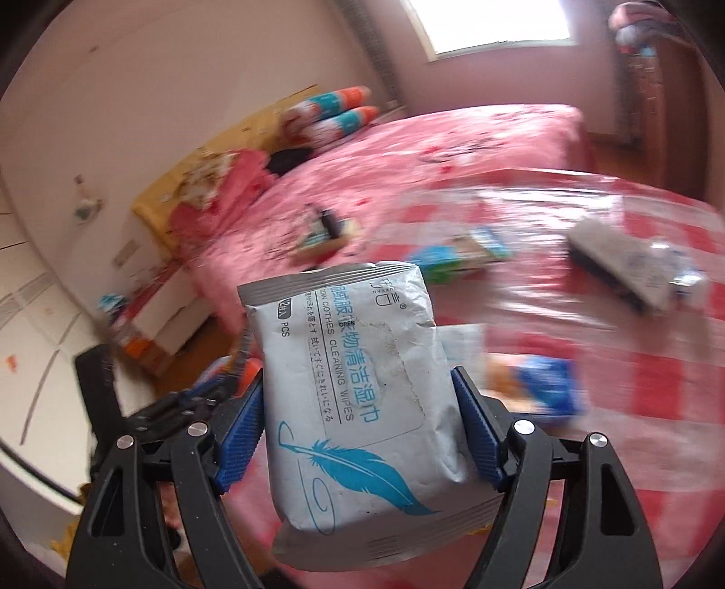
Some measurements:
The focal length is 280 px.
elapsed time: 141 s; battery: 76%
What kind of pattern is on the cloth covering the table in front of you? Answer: Red and white checks
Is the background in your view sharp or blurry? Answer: The background is blurry, especially the items on the table.
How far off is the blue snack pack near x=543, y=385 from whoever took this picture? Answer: 6.4 inches
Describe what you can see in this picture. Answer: A black gripper with blue pads holds a pale pack of cleaning wipes with a blue feather design, in front of a table with a checked cover and a bed with pink bedding in a room with a window.
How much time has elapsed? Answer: The elapsed time is 141 s.
